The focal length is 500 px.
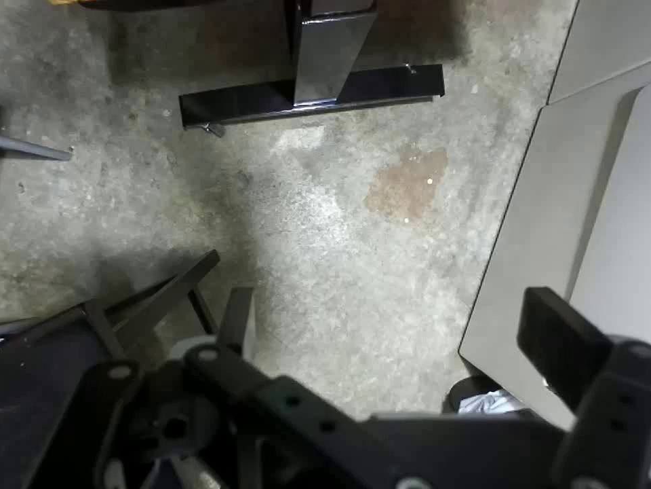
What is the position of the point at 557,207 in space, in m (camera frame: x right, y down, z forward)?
(0.513, -0.082, 1.136)

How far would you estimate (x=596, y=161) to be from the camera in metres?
1.04

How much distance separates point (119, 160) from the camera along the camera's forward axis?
1.29 metres

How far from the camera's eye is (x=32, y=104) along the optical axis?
4.163 ft

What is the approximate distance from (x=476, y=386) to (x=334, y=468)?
1400 mm

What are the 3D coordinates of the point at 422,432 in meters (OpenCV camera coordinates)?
(0.018, 0.035, 0.095)

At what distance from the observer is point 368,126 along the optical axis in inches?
52.78

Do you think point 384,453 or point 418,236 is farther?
point 418,236

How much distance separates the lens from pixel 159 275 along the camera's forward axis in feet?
4.30

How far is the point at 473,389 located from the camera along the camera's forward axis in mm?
1363

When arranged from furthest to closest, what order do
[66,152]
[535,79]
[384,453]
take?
[535,79] → [66,152] → [384,453]

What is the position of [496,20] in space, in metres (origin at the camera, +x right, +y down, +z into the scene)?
(0.452, -0.595, 1.356)

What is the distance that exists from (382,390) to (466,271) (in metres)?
0.40

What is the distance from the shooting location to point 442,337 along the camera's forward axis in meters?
1.38

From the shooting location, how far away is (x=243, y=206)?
1.32m

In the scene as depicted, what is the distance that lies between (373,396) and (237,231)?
58.4 centimetres

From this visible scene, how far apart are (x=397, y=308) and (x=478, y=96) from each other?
0.61 m

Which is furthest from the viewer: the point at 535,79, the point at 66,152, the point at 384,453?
the point at 535,79

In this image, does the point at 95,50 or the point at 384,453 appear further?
the point at 95,50

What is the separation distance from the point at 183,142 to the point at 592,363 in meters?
1.29

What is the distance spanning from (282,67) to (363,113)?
24.6 cm

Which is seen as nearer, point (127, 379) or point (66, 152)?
point (127, 379)

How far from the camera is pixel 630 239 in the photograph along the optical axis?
873 millimetres
